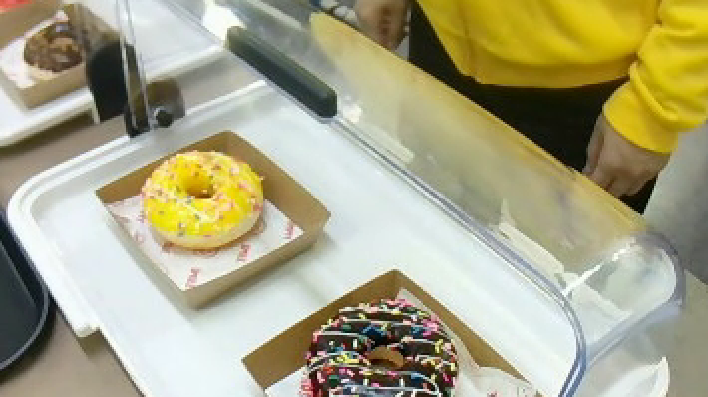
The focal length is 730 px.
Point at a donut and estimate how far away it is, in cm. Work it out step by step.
Pixel: (381, 364)
Opposite edges: (310, 384), (454, 355)
Size in pixels = sqrt((454 - 310)^2 + (384 - 355)^2) = 147 px
Actual size: about 9.2 cm
Distance from the camera = focal length * actual size / size in pixels = 730 * 9.2 / 147 = 45.7 cm
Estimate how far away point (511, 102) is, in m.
0.74
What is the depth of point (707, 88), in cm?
56.5
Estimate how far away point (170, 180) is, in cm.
54.7
